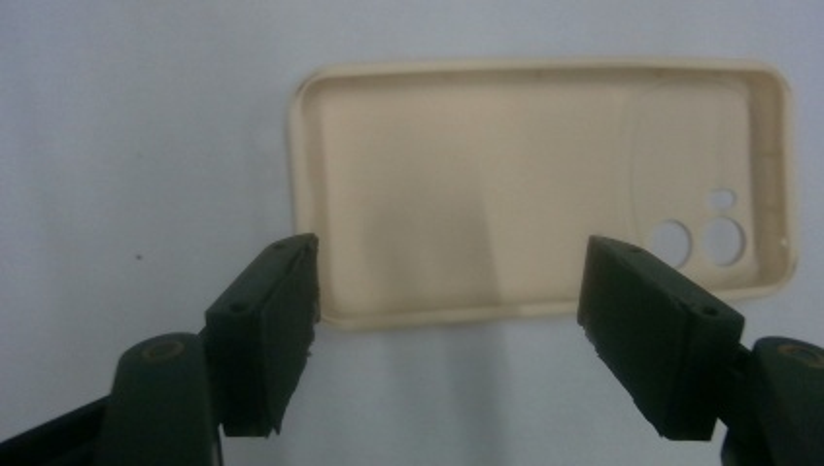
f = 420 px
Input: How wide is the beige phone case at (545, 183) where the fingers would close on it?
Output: Roughly 3.5 in.
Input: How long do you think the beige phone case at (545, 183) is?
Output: Roughly 7.2 in.
